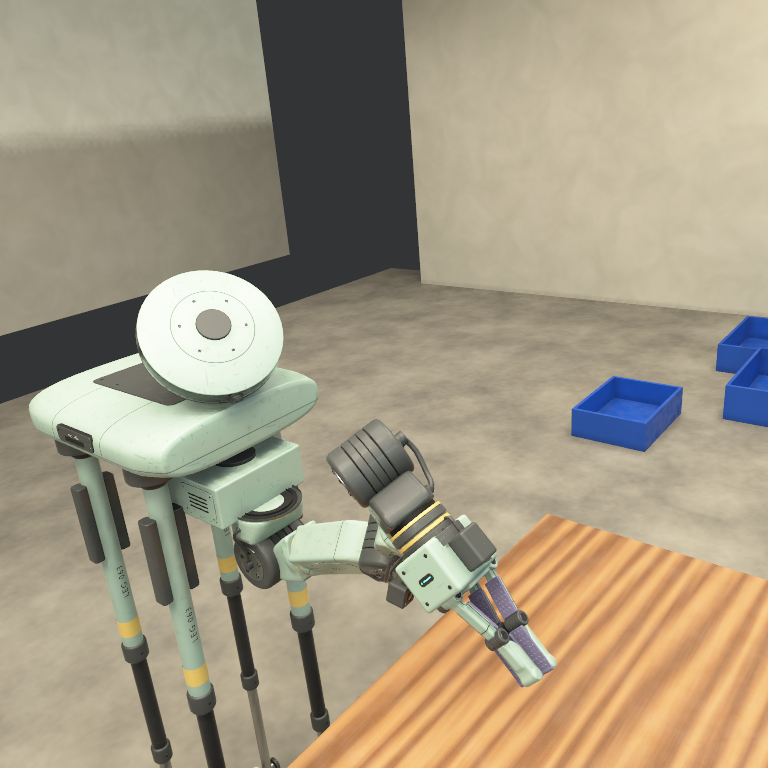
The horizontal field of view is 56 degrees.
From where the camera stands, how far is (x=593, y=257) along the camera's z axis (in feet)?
20.346

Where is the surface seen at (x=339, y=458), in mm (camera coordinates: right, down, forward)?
(-44, 74, 712)

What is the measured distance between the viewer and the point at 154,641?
2.627 metres

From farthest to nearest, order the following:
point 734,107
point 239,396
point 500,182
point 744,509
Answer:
point 500,182 > point 734,107 > point 744,509 > point 239,396

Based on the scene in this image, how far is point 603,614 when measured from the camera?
1.382m

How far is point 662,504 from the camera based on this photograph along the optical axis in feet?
10.454

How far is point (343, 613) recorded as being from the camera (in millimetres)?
2682

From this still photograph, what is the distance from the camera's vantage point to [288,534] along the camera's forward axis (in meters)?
1.310

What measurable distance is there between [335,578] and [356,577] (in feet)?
0.278

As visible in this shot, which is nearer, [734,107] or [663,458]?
[663,458]

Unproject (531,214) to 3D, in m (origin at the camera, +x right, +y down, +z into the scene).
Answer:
(1.319, -1.515, 6.436)

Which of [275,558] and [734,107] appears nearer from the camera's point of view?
[275,558]

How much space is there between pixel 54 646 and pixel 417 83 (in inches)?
226.89

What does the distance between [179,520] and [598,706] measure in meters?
0.782

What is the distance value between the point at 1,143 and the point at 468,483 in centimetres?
575.9

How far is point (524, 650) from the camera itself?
0.684m

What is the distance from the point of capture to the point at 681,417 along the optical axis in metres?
3.989

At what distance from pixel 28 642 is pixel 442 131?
5561 mm

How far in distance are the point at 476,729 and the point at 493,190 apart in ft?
19.616

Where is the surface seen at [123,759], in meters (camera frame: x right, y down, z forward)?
(-0.776, 1.119, 2.146)

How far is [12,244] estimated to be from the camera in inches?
271.89

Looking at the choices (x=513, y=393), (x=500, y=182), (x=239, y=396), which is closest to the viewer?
(x=239, y=396)

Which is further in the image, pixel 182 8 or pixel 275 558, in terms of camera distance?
pixel 182 8
